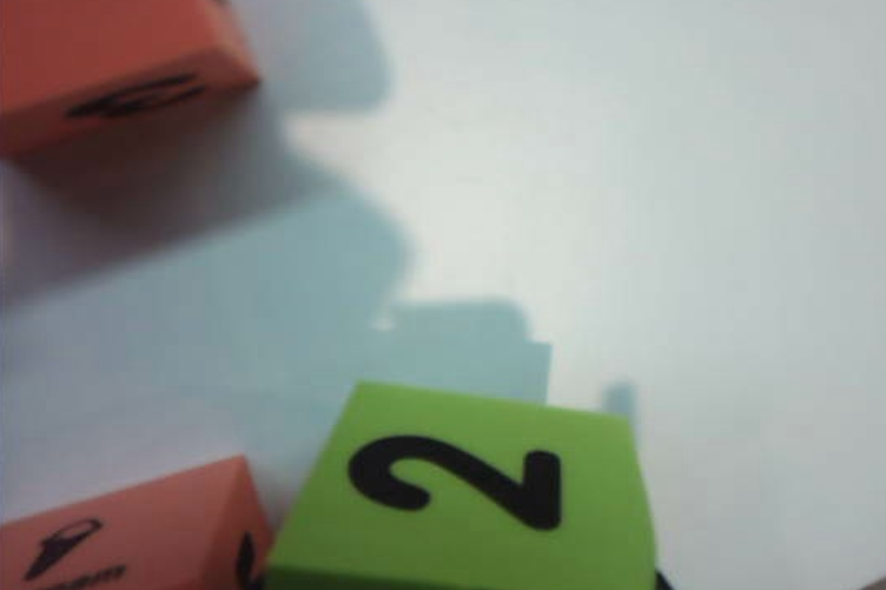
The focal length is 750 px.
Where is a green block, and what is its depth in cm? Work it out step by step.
Pixel: (432, 566)
Edge pixels: (280, 536), (652, 536)
Size in the image = 652 − 280 = 372 px
True size ≈ 4.8 cm
Depth = focal length × true size / size in the image = 750 × 4.8 / 372 = 9.7 cm
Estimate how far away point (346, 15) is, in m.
0.153
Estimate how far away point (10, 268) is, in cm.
14.6
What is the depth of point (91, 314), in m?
0.151
